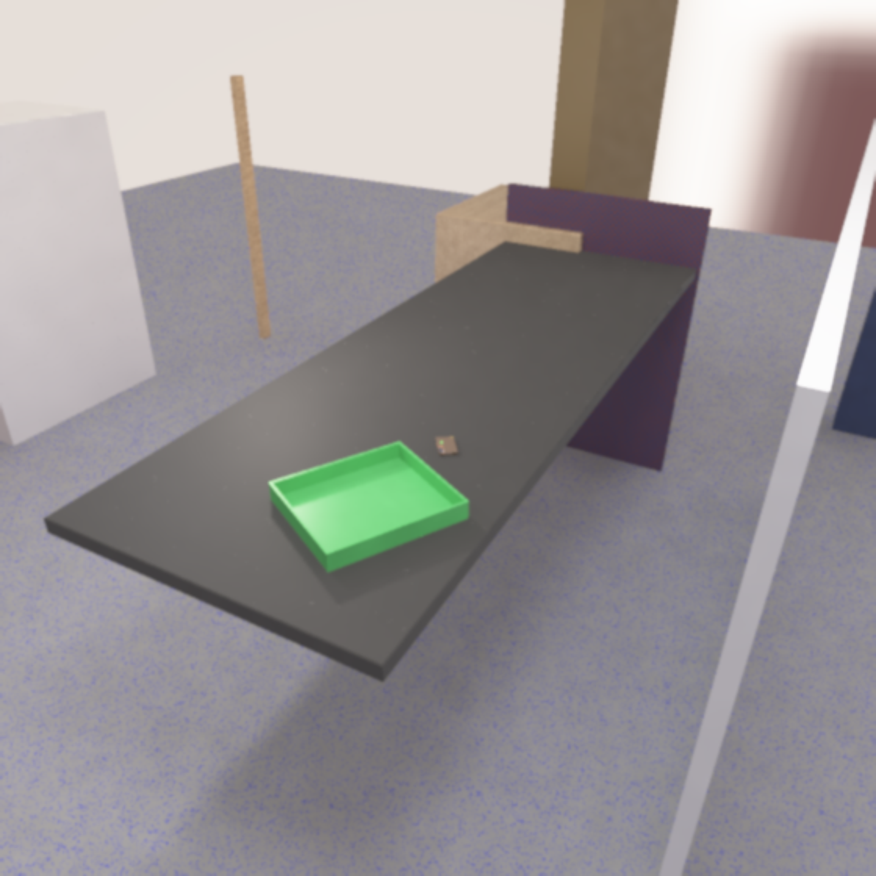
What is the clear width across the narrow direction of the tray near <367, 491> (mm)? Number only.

194

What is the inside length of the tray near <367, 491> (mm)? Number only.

223

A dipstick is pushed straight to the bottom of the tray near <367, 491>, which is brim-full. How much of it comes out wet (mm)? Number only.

27

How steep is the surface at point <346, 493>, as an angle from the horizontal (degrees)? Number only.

0

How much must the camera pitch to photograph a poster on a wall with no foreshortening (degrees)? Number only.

31

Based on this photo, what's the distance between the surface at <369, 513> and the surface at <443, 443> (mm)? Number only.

232

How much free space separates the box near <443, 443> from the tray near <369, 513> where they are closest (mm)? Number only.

60

